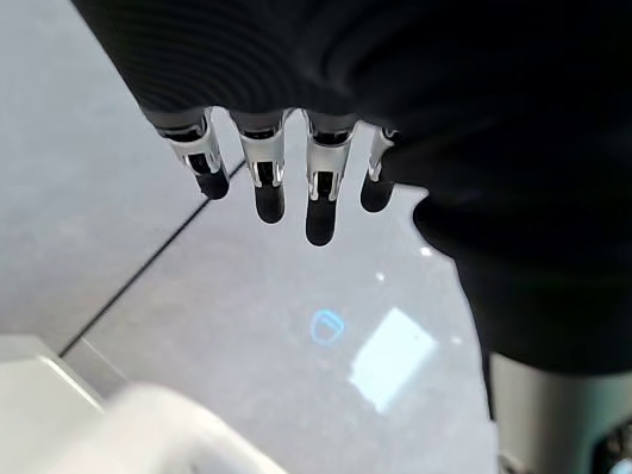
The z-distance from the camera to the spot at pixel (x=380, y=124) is 7.5 cm.
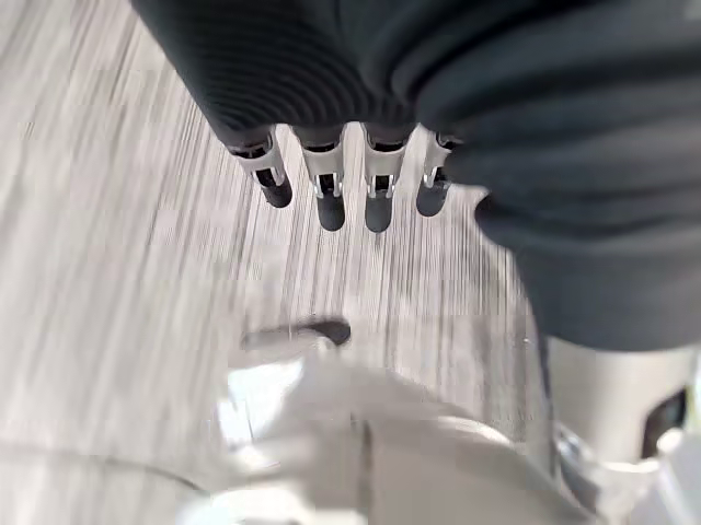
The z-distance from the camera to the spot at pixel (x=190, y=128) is 62.5 cm.
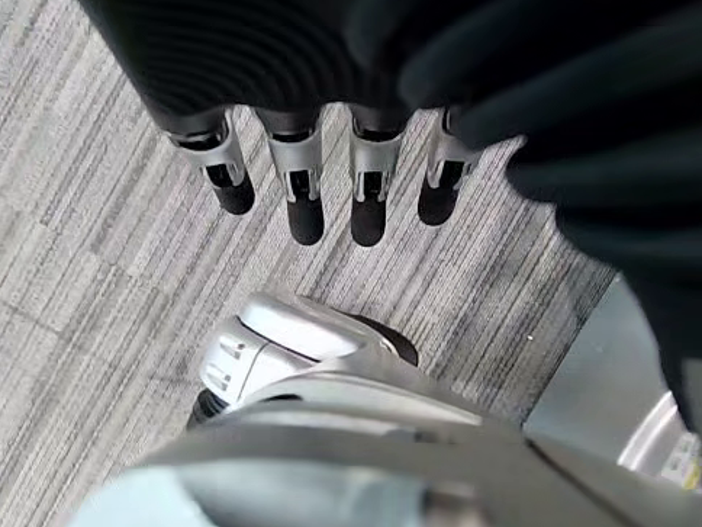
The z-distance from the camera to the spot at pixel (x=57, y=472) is 50.3 cm.
